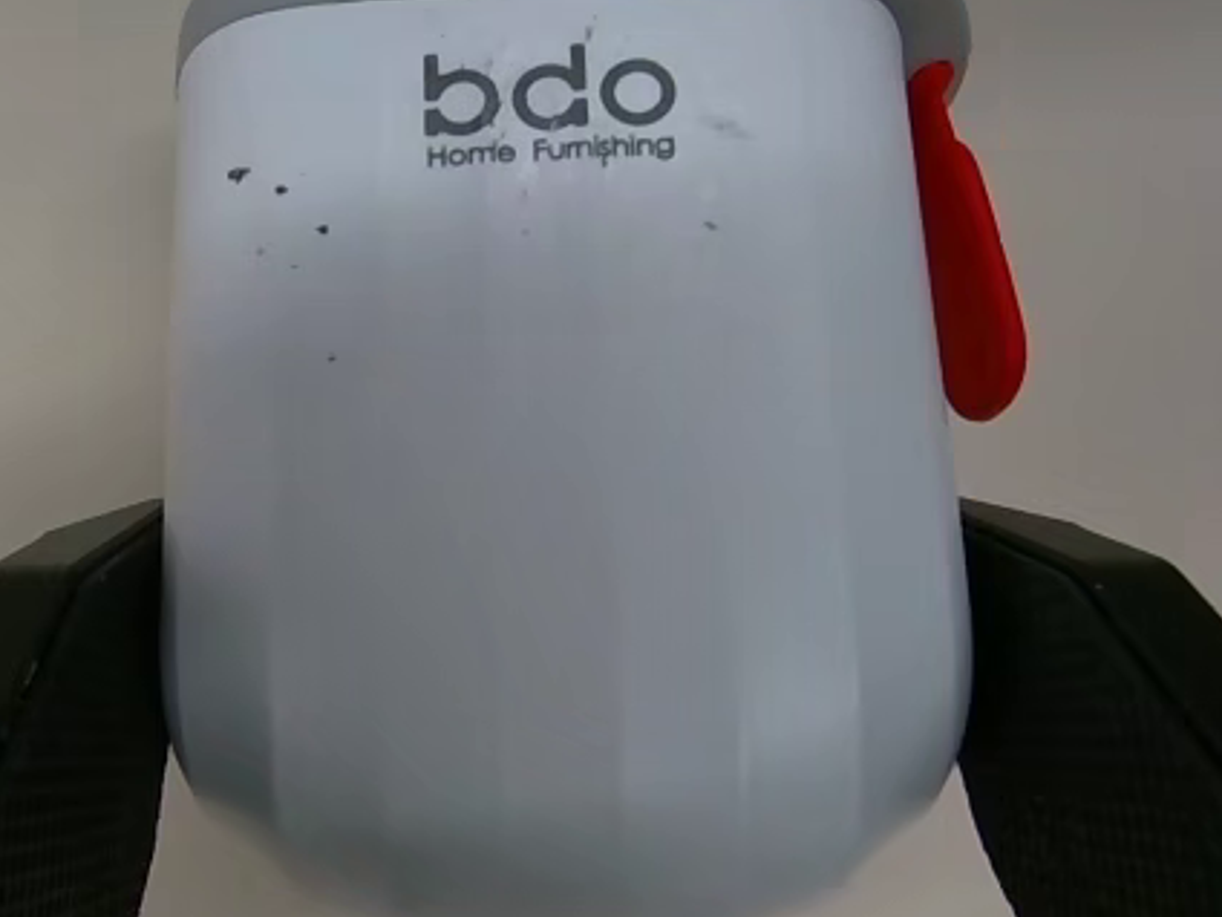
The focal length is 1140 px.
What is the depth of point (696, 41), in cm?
8.7
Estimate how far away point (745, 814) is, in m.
0.074
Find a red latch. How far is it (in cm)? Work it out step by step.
Pixel: (975, 292)
Opposite edges: (943, 66), (993, 417)
Size in the image = √((993 − 943)² + (417 − 66)²) = 355 px
Real size ≈ 3.1 cm
Distance = focal length × real size / size in the image = 1140 × 3.1 / 355 = 10.0 cm
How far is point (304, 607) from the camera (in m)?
0.080
